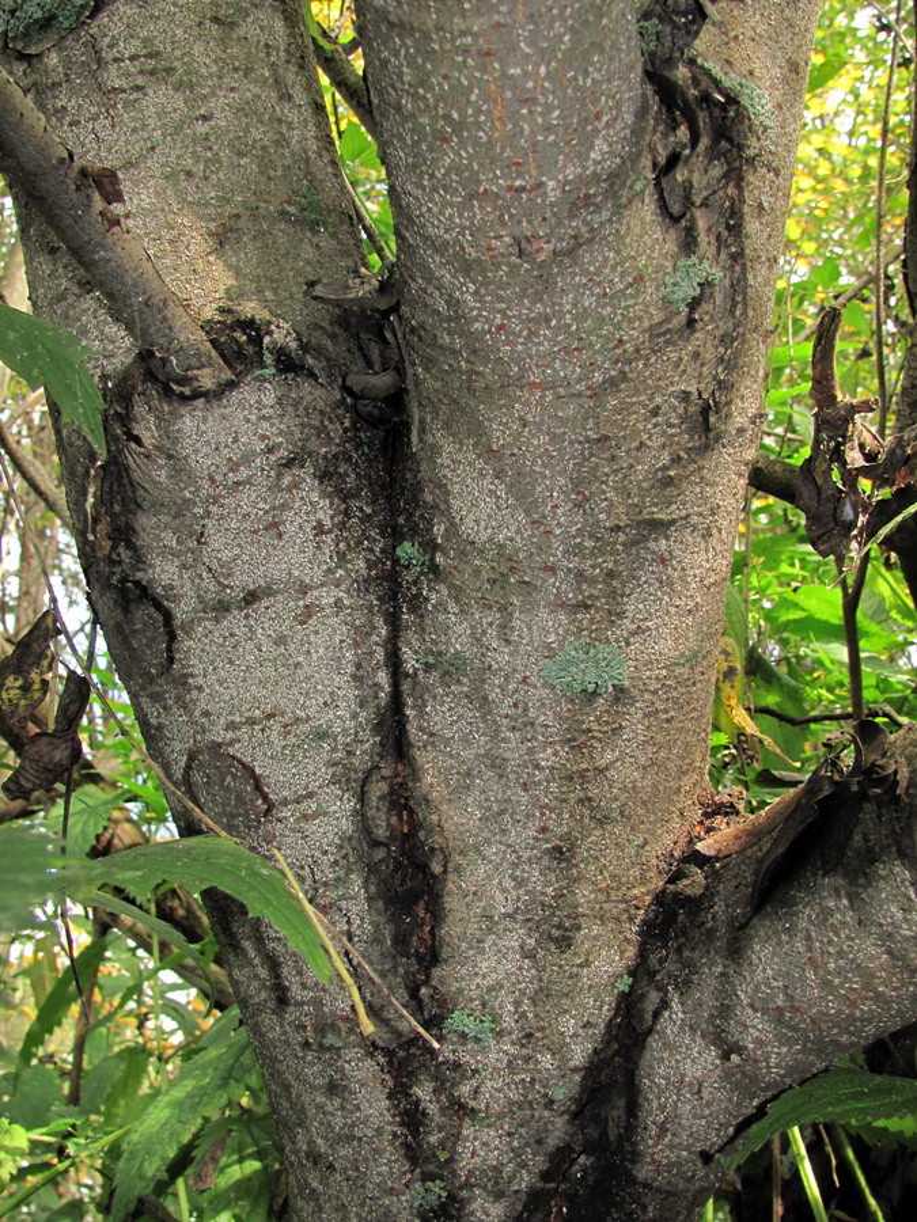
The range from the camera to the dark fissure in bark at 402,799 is 54.3 cm.
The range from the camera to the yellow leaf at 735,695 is 68.0 cm.
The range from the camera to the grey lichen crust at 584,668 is 53.0 cm.
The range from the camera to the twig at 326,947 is 52.1 cm.
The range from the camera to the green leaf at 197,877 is 43.6 cm.
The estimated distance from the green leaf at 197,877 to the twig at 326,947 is 9.6 cm.
